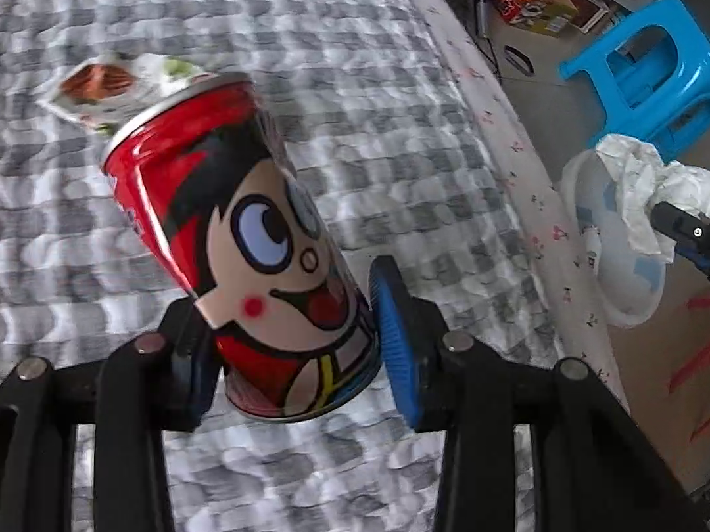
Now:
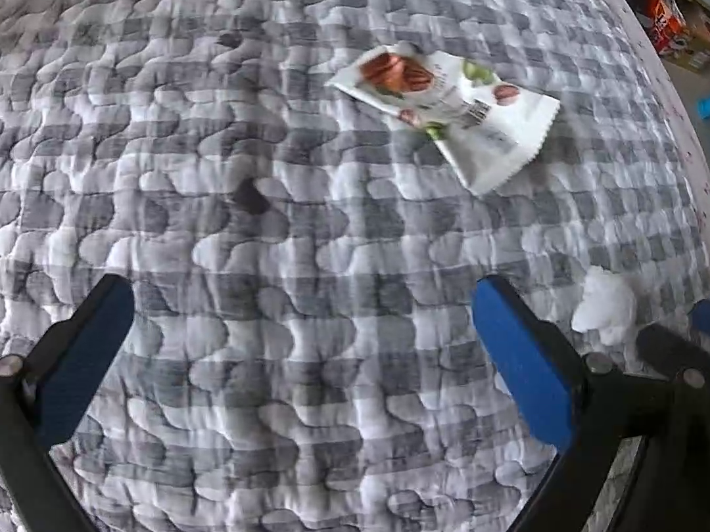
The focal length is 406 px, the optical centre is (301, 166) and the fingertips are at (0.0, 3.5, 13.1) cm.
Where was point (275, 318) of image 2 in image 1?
out of view
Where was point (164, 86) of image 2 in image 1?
out of view
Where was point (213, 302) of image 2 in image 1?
out of view
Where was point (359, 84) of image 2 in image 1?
[56, 98]
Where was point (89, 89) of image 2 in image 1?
out of view
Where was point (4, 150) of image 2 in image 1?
out of view
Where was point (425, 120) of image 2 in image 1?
[99, 122]
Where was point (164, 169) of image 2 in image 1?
out of view
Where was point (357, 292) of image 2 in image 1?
[53, 283]
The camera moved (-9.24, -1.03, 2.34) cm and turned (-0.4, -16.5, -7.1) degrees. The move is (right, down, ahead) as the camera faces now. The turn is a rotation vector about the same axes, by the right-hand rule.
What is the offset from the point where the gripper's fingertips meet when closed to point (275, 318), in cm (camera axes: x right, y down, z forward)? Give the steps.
Same point in image 1: out of view, so can't triangulate
Estimated depth: about 14.7 cm
Right of the camera: about -1.0 cm
Down from the camera: about 5.8 cm
From the fingertips = (right, down, depth) - fingertips = (-1.0, 5.8, 14.7) - (0.0, 3.5, 13.1) = (-1.0, 2.3, 1.6) cm
Between the fingers? no
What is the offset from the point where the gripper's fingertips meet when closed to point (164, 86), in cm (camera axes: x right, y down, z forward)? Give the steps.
Same point in image 1: out of view, so can't triangulate
Estimated depth: about 18.4 cm
Right of the camera: about -6.5 cm
Down from the camera: about -3.8 cm
From the fingertips = (right, down, depth) - fingertips = (-6.5, -3.8, 18.4) - (0.0, 3.5, 13.1) = (-6.5, -7.3, 5.3) cm
Between the fingers? no
